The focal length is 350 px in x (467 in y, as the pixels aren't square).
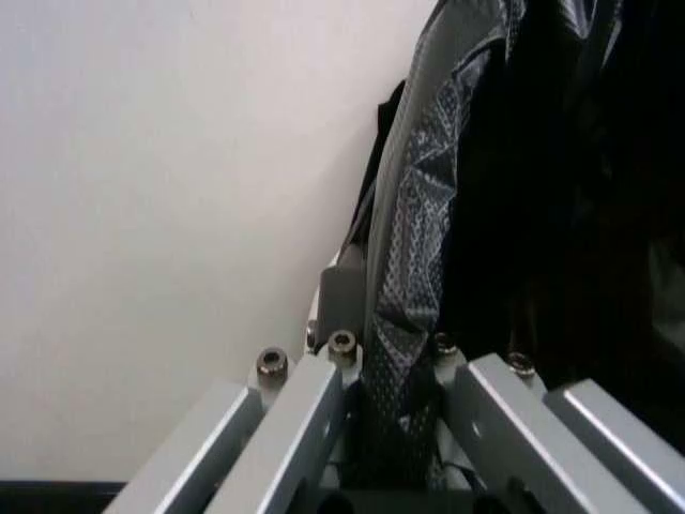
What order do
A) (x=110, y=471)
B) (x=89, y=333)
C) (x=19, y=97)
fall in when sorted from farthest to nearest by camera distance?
1. (x=110, y=471)
2. (x=89, y=333)
3. (x=19, y=97)

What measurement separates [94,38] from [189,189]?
10.6 cm

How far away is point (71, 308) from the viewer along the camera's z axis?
319 millimetres

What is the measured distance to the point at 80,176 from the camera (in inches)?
11.20

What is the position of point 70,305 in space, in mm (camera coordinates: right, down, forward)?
(-251, 32, 318)

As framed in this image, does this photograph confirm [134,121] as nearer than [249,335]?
Yes

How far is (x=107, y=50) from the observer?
0.261 m

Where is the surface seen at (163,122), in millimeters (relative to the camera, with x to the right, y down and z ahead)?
(-149, -87, 288)

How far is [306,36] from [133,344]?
11.05 inches

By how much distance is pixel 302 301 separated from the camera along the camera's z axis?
38.7cm

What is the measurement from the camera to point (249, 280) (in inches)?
14.19

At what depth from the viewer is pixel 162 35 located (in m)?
0.268

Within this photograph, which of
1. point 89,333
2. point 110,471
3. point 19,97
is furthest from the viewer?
point 110,471

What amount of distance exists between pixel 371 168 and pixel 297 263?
0.108m

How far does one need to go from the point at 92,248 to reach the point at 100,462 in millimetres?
201

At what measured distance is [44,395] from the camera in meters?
0.341

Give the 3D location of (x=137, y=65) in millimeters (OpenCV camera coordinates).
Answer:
(-160, -115, 270)

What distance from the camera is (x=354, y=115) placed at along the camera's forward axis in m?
0.331

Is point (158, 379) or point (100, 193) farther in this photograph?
point (158, 379)

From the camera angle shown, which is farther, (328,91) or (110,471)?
(110,471)

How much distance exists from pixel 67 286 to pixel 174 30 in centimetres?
19.8

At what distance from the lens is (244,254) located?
34.9 centimetres

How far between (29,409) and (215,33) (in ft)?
1.088
